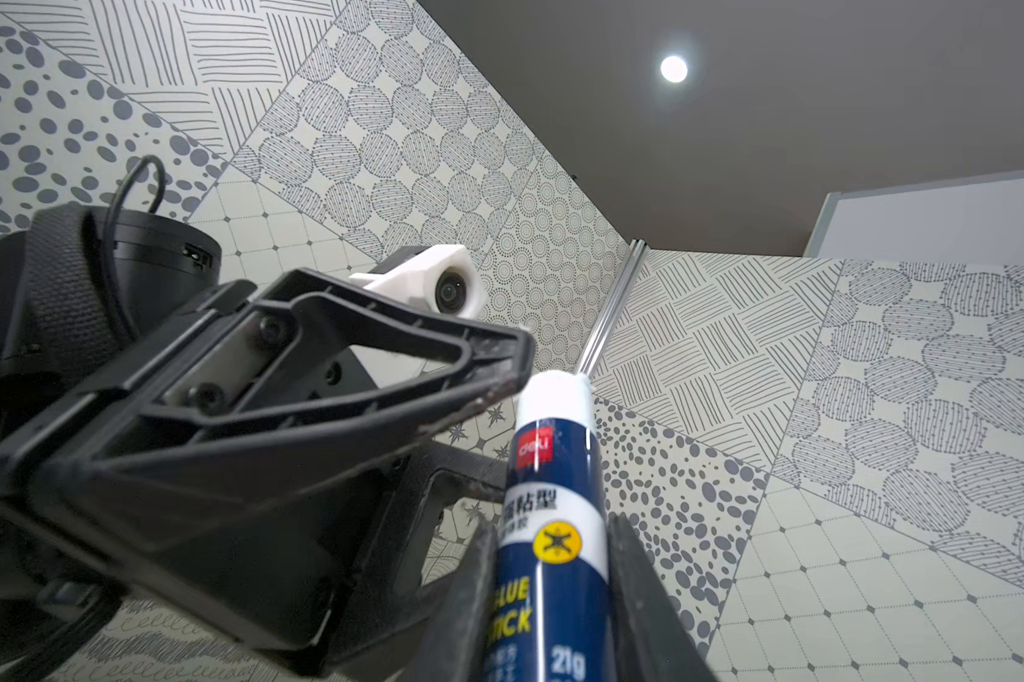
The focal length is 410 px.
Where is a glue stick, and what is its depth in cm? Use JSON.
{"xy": [549, 602], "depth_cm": 7.0}
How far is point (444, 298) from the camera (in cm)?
18.5
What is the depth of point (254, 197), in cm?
52.2
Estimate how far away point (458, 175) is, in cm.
67.5
